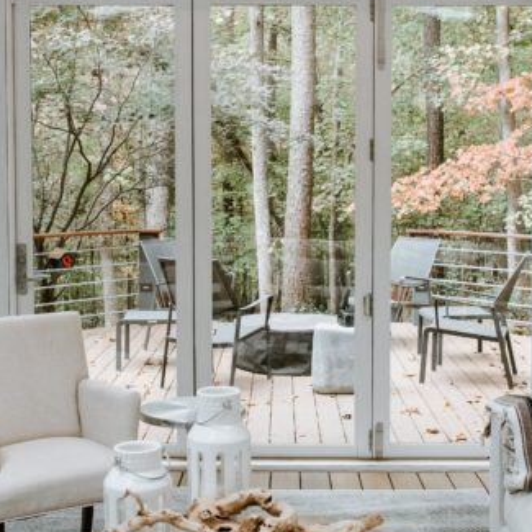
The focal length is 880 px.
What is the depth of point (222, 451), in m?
2.355
